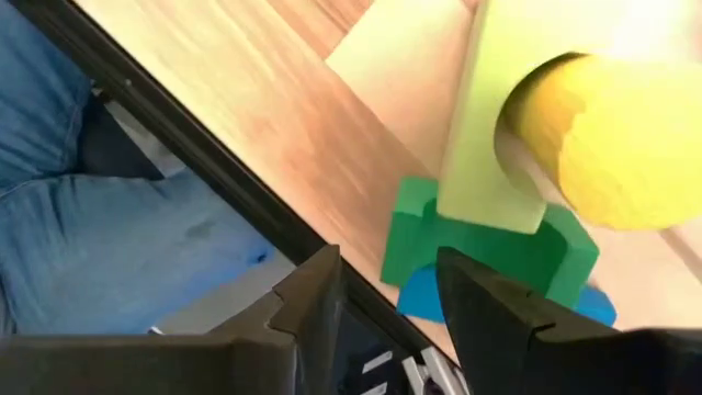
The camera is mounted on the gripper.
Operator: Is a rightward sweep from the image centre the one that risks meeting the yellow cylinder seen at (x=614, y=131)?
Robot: Yes.
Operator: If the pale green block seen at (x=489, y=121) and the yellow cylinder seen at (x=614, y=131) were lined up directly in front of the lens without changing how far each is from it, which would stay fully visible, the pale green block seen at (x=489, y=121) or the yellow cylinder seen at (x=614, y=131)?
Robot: The yellow cylinder.
